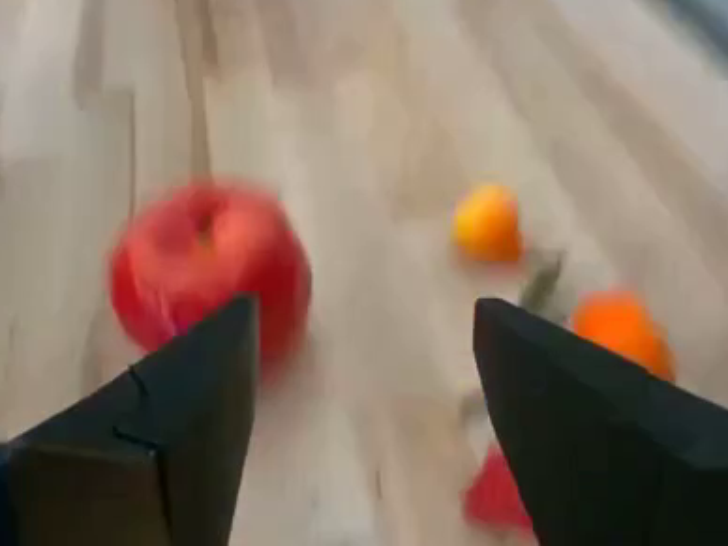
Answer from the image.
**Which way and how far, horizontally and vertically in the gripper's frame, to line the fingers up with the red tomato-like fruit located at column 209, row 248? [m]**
You'd move 0.049 meters to the left and 0.032 meters down.

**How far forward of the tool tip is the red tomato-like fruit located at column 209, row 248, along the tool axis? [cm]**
Estimated 10.8 centimeters.

